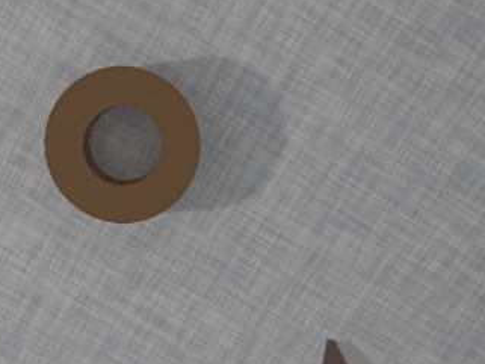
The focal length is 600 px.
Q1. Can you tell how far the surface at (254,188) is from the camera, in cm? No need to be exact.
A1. 27cm.

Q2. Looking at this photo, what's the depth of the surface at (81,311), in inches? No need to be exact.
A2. 10in.

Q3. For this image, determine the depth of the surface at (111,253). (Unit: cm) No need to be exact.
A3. 26cm.

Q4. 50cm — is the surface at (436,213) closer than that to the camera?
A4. Yes.

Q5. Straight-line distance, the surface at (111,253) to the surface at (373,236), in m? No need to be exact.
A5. 0.12m.

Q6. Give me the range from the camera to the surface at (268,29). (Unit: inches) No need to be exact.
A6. 10in.

